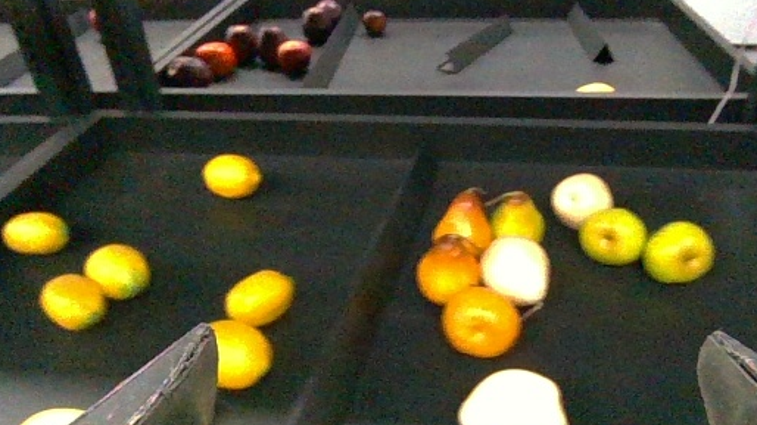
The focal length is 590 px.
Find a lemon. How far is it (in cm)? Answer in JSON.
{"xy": [31, 233], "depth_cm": 79.9}
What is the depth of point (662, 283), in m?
0.730
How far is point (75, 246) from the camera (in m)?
0.832
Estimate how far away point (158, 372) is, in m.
0.082
